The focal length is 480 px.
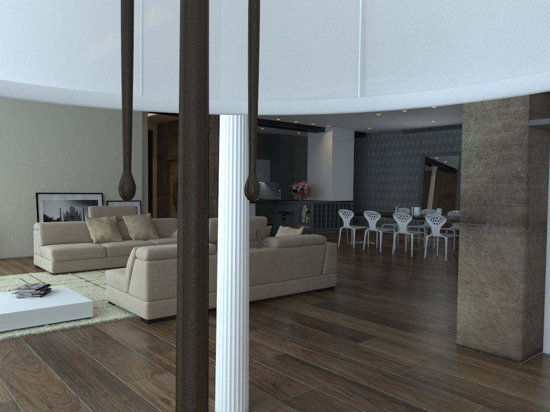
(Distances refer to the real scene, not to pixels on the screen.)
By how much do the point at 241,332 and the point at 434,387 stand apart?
1.37m

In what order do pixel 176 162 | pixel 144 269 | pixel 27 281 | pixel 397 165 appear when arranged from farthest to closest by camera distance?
1. pixel 397 165
2. pixel 176 162
3. pixel 27 281
4. pixel 144 269

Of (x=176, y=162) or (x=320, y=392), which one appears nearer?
(x=320, y=392)

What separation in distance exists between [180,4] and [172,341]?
3932 millimetres

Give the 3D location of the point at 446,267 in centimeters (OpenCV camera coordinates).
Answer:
(283, 101, 785)

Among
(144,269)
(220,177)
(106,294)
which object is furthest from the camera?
(106,294)

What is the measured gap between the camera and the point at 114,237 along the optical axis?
7476 millimetres

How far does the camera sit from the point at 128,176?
244 mm

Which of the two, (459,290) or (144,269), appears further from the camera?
(144,269)

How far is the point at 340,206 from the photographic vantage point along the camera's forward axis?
45.7ft

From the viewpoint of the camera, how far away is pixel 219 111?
595mm

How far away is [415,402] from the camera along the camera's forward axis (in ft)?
9.33

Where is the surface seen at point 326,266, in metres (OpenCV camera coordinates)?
(0.64, 0.75, 5.86)

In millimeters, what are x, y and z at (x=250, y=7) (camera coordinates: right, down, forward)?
(-14, -111, 265)

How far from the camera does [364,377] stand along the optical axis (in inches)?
126

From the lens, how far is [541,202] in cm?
363

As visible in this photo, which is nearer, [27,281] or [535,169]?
[535,169]

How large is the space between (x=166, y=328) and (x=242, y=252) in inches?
79.8

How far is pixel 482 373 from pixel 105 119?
8.06 m

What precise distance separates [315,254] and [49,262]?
3786mm

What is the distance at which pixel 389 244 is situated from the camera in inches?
436

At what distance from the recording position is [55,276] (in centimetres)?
654

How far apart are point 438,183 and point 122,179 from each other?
43.7ft
